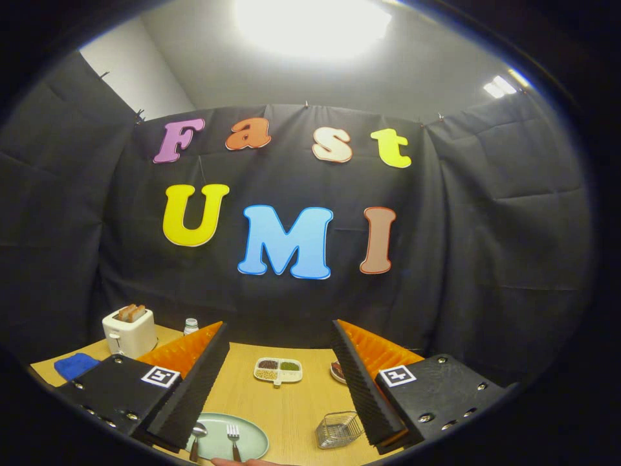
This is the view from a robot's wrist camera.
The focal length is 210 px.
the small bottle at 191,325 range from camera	48.9 centimetres
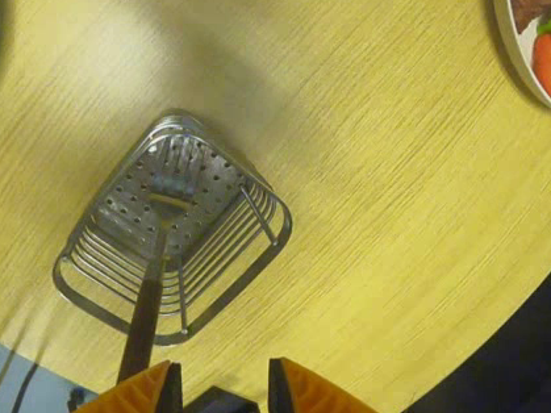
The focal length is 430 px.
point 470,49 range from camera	28.7 centimetres
